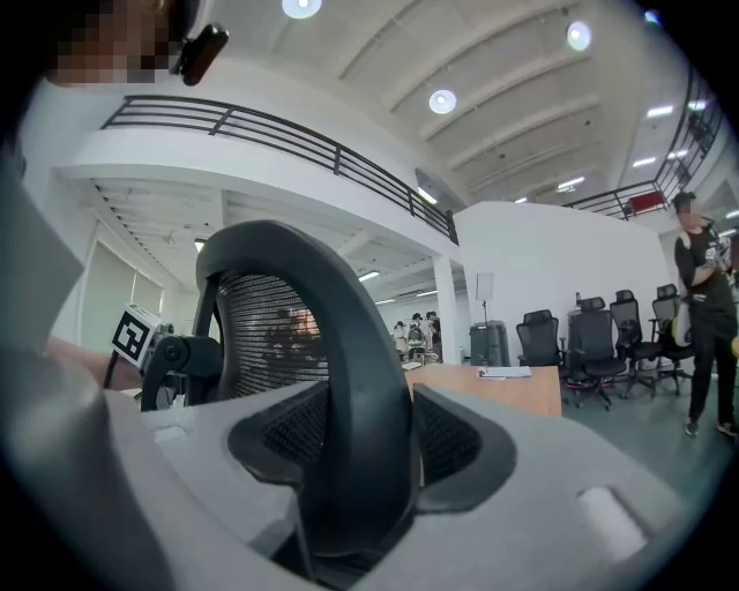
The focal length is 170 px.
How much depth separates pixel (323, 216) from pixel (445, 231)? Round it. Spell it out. One hundred seventy-one centimetres.
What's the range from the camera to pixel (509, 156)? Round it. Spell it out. Three hundred eighty-nine centimetres.
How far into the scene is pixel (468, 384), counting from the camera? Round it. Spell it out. Eighty-six centimetres.
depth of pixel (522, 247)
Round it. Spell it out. Two hundred sixty-four centimetres.
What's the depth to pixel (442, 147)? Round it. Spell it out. Four hundred sixteen centimetres.
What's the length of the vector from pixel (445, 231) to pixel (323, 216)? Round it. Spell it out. Two hundred ninety-seven centimetres.
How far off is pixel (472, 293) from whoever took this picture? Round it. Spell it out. Three hundred thirty-seven centimetres.
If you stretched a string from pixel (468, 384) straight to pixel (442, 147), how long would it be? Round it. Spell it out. Six hundred twenty-four centimetres.
